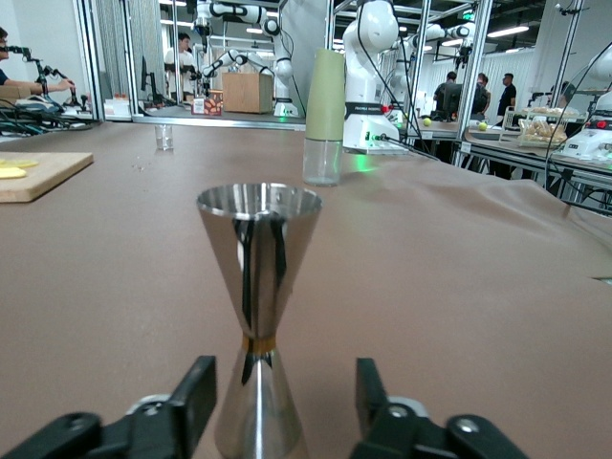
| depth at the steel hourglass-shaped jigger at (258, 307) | 13.4 cm |
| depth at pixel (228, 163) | 87.5 cm |
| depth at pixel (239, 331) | 25.4 cm |
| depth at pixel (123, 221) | 44.8 cm |
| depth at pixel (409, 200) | 62.9 cm |
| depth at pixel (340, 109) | 67.2 cm |
